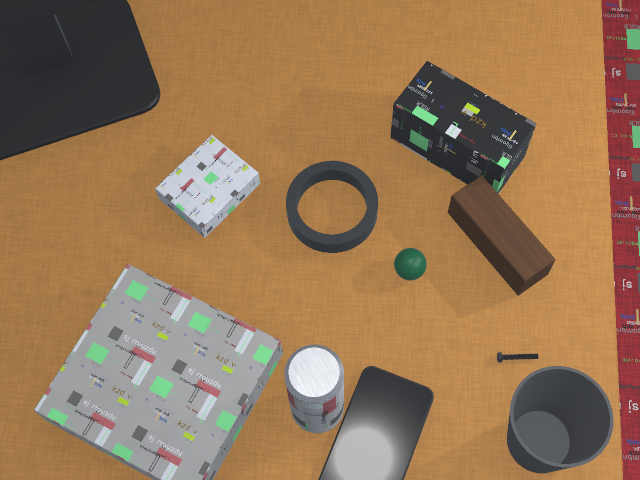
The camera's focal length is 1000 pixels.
Input: What's farther from the viewpoint: the box located at <161, 380> or the surface at <638, 95>?
Output: From the camera's viewpoint, the farther of the box located at <161, 380> and the surface at <638, 95> is the surface at <638, 95>.
Input: the depth at the ball located at <410, 264>?
Output: The camera depth at the ball located at <410, 264> is 1.024 m.
Input: Guess how far the cup located at <558, 420> is from the lens.
Output: The cup located at <558, 420> has a depth from the camera of 0.987 m.
Input: Compute the norm of the vector from the block located at <500, 235> to the ball located at <410, 264>.
Output: The segment joining the block located at <500, 235> and the ball located at <410, 264> has a length of 0.097 m.
